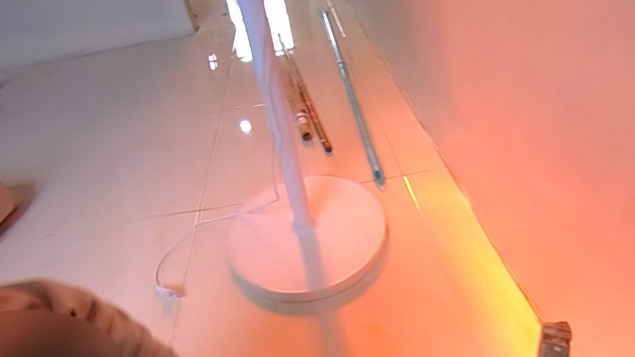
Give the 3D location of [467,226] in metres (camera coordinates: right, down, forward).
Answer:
(0.311, 0.101, 0.806)

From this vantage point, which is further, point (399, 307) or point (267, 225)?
point (267, 225)

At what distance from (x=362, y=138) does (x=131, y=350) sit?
0.79m

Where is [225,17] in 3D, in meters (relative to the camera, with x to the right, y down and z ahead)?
(-0.566, -0.993, 2.396)

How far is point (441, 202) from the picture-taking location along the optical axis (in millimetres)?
862

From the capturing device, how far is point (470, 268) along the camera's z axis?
745mm

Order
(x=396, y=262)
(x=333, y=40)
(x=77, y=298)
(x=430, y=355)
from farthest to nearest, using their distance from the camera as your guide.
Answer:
(x=333, y=40)
(x=396, y=262)
(x=430, y=355)
(x=77, y=298)

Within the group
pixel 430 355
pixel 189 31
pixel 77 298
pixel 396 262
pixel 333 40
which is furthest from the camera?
pixel 189 31

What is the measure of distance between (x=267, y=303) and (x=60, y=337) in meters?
0.48

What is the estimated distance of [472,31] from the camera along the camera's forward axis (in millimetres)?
1608

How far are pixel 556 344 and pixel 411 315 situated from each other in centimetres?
46.0

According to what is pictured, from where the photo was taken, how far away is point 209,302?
0.75m

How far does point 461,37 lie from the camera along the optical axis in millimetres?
1620

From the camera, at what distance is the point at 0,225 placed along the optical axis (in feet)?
3.59

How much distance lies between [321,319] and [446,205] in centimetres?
36.9

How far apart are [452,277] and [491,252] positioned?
9.4 cm

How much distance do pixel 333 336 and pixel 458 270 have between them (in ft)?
0.88

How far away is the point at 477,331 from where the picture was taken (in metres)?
0.68

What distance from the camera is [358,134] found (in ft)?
3.36

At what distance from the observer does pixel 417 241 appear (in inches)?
31.28

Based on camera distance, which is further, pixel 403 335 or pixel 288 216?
pixel 288 216

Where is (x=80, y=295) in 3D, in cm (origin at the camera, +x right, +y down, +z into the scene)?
(-18.4, 9.1, 30.2)

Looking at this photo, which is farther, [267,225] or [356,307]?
[267,225]
